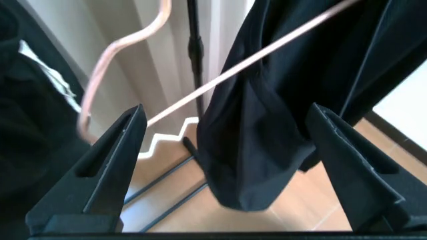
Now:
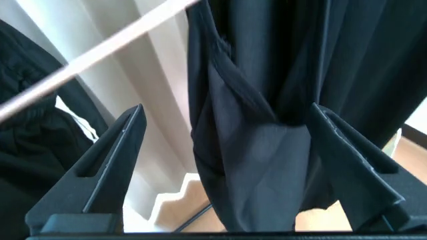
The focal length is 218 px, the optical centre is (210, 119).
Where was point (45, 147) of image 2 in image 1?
[10, 100]
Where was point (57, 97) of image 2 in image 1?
[21, 41]
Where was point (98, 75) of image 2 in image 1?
[62, 17]
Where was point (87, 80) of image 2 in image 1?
[47, 22]
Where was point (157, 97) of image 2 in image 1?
[130, 50]
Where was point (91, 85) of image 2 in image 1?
[53, 29]
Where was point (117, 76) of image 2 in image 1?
[85, 21]
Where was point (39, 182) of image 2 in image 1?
[9, 140]
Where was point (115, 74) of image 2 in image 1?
[82, 19]
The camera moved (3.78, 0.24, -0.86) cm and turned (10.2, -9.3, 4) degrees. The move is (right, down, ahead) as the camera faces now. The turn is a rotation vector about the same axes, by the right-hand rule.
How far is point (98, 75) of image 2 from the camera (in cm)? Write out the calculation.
Match in image 1: (62, 17)
Lens distortion: small
Without the rotation = (62, 17) rotated by (-10.2, 9.3, -4) degrees = (111, 75)
Disparity in x = 111 - 98 = 13 px
Pixels from centre = 111 - 210 = -99 px
Depth = (focal length * move right - pixels from centre * move ahead) / disparity = (218 * 3.78 - (-99) * (-0.86)) / 13 = (824.04 - 85.14) / 13 = 738.9 / 13 = 56.8 cm
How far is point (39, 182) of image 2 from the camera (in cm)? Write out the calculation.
Match in image 1: (9, 140)
Lens distortion: small
Without the rotation = (9, 140) rotated by (-10.2, 9.3, -4) degrees = (64, 187)
Disparity in x = 64 - 39 = 25 px
Pixels from centre = 64 - 210 = -146 px
Depth = (focal length * move right - pixels from centre * move ahead) / disparity = (218 * 3.78 - (-146) * (-0.86)) / 25 = (824.04 - 125.56) / 25 = 698.48 / 25 = 27.9 cm
